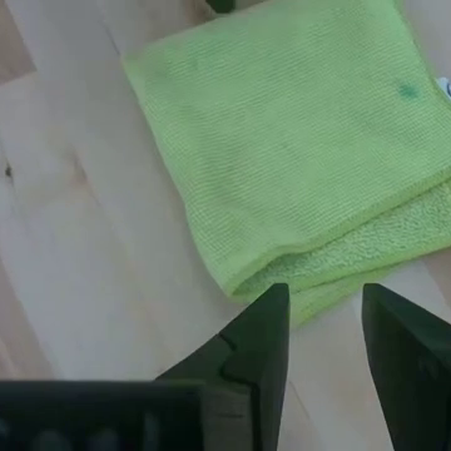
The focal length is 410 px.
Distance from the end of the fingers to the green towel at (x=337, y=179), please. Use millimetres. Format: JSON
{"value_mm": 113}

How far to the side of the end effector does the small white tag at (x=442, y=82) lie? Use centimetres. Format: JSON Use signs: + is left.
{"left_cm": -7.8}

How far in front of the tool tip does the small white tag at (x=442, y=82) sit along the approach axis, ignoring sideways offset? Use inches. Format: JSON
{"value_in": 6.0}

